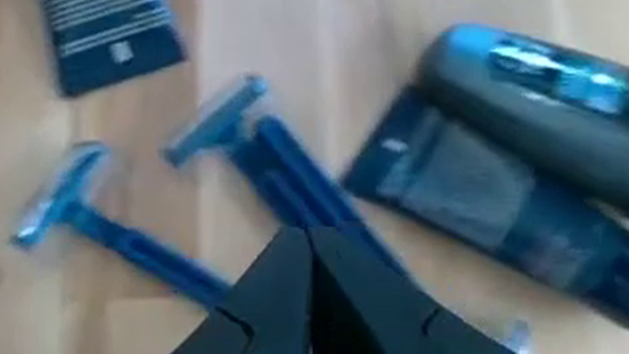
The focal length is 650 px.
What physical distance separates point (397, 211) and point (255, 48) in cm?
7.6

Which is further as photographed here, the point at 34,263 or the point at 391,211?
the point at 391,211

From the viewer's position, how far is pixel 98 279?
0.674 ft

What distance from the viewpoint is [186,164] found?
0.713 ft

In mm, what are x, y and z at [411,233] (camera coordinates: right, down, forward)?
(32, 19, 225)

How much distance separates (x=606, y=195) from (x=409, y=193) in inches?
2.35

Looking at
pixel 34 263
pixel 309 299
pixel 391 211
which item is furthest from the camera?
pixel 391 211

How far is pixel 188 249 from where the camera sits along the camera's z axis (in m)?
0.212

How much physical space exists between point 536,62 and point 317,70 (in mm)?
73

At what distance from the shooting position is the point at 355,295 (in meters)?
0.080

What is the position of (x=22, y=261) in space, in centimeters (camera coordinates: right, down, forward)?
(-9.5, 2.8, 20.3)

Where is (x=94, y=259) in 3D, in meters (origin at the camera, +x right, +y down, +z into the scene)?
(-0.072, 0.027, 0.207)

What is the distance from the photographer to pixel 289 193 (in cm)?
21.2

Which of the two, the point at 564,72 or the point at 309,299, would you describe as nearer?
the point at 309,299

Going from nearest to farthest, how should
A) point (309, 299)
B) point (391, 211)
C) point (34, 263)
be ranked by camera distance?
point (309, 299), point (34, 263), point (391, 211)

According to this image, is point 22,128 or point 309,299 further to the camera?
point 22,128

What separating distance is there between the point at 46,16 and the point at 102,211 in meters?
0.070

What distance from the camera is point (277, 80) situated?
0.228m

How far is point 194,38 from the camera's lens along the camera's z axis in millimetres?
226

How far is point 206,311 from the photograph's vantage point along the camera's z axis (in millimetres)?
209

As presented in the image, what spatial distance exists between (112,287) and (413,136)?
113mm

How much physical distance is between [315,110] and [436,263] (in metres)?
0.067

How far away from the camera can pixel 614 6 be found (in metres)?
0.255
